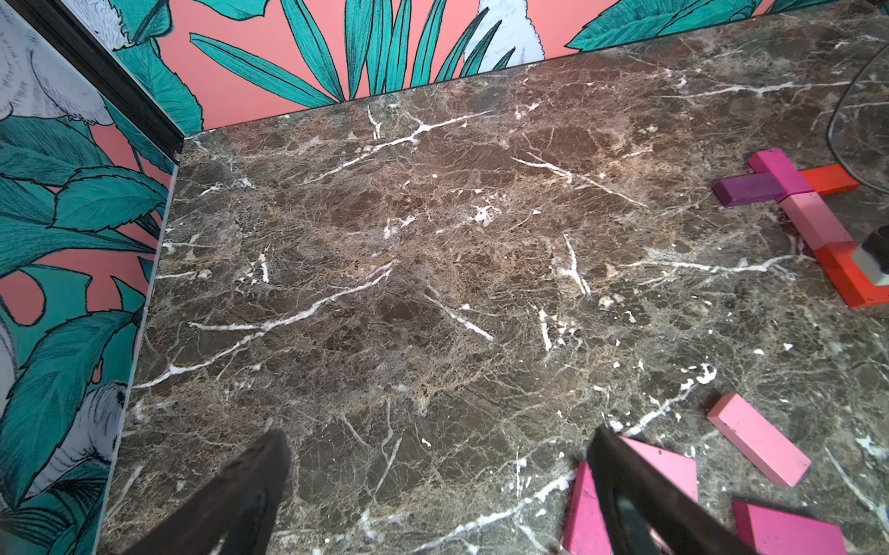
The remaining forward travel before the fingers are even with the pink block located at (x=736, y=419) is 5 inches.
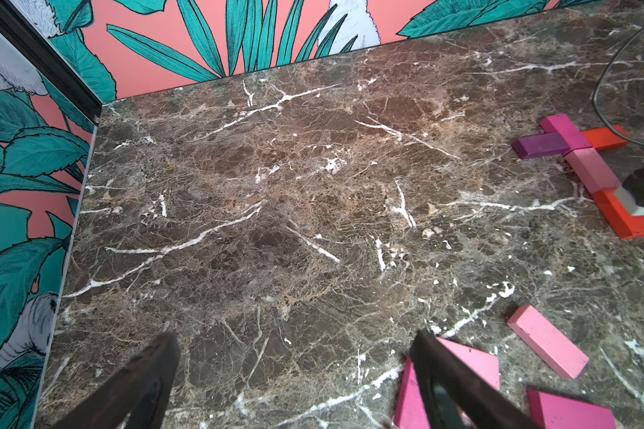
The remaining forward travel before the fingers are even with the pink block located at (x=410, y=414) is 2 inches.
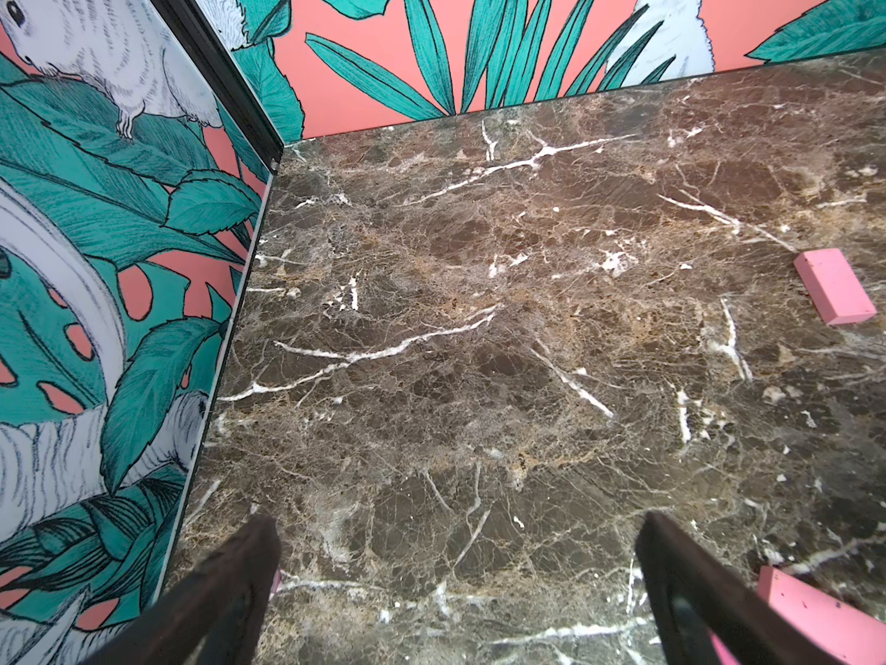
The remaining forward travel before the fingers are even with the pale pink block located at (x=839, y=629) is 2 inches.
